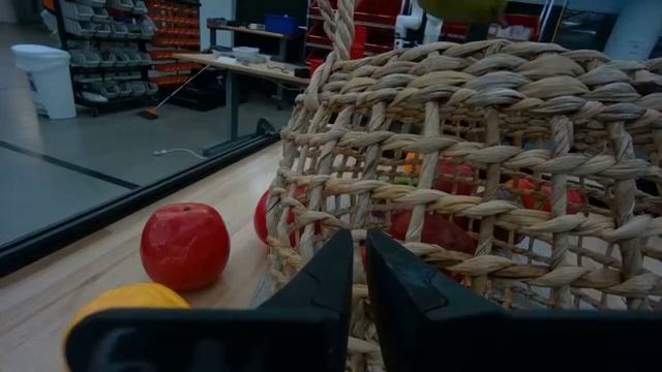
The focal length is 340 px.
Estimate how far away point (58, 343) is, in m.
0.242
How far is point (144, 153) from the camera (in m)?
2.481
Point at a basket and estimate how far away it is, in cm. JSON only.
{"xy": [488, 97], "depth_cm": 12.9}
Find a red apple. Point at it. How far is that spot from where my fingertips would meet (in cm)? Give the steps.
Where the fingertips would meet: pixel (364, 246), depth ≈ 11.0 cm
Red apple: pixel (184, 242), depth ≈ 28.1 cm
Forward = object depth - fingertip depth = 28.1 - 11.0 = 17.1 cm
Right of the fingertips ≈ -13.6 cm
Down from the fingertips ≈ 2.7 cm
Straight-line distance = sqrt(forward^2 + right^2 + down^2) = sqrt(17.1^2 + (-13.6)^2 + 2.7^2) = 22.0 cm
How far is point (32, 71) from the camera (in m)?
2.545
